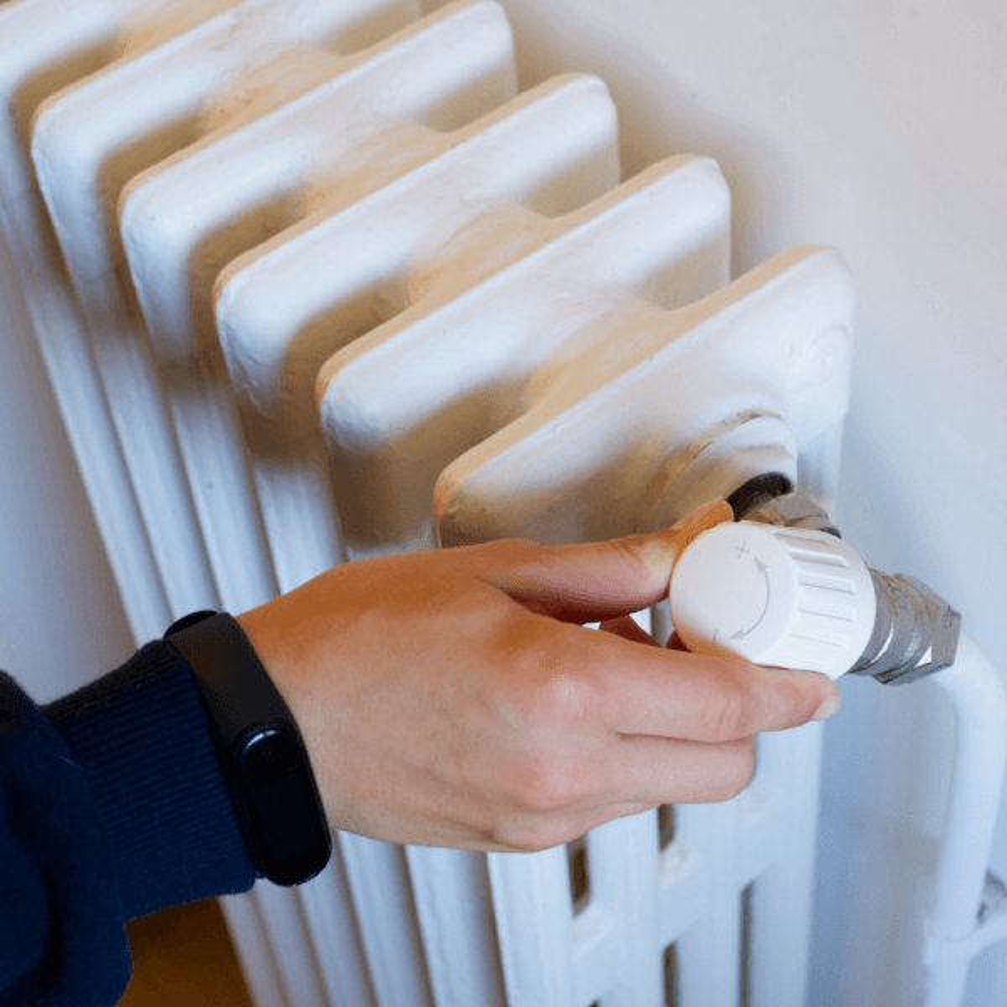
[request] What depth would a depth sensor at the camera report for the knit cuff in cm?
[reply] About 52.7 cm
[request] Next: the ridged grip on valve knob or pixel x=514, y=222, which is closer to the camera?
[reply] The ridged grip on valve knob
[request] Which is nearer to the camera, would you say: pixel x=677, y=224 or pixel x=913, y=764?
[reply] Pixel x=677, y=224
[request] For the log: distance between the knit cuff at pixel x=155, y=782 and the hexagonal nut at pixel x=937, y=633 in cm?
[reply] About 23.4 cm
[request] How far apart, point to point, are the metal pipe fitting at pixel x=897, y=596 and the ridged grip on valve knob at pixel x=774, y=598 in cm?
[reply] About 5.9 cm
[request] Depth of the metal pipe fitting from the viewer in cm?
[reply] About 52.3 cm
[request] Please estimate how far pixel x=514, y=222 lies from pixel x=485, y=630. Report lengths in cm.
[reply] About 17.3 cm
